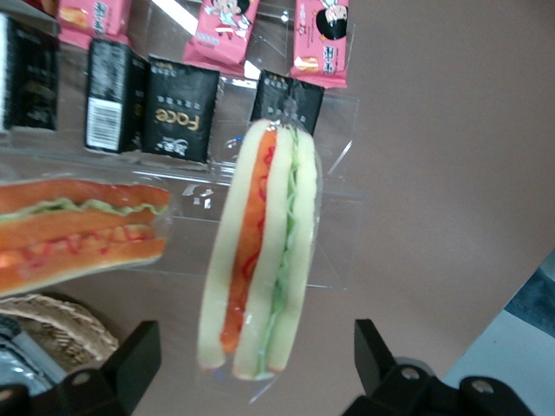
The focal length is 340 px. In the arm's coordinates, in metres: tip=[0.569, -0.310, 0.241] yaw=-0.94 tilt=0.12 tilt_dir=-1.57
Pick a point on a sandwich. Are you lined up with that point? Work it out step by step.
Sandwich: pixel (261, 251)
Where the gripper would land: (259, 315)
Error right in the picture: about 0.002 m
Error up in the picture: about 0.025 m
Picture right, in the arm's axes = (cos(yaw), sin(yaw)) = (cos(-0.94), sin(-0.94)) = (0.590, -0.808)
Picture up, in the arm's axes = (-sin(yaw), cos(yaw)) = (0.808, 0.590)
Move = error right * picture right + error up * picture up = 0.002 * (0.590, -0.808) + 0.025 * (0.808, 0.590) = (0.021, 0.013) m
Target = tip + move = (0.569, -0.310) + (0.021, 0.013) = (0.590, -0.297) m
Distance to move = sqrt(0.021^2 + 0.013^2) = 0.025 m
Lined up (within 0.02 m)? 0.025 >= 0.02, so no
